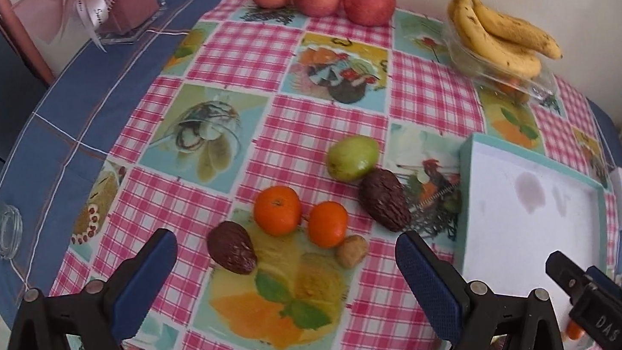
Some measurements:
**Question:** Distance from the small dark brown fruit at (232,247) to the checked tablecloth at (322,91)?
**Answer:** 0.185 meters

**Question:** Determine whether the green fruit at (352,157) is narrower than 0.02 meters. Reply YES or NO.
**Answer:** NO

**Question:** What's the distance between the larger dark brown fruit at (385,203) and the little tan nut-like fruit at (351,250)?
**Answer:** 0.045 meters

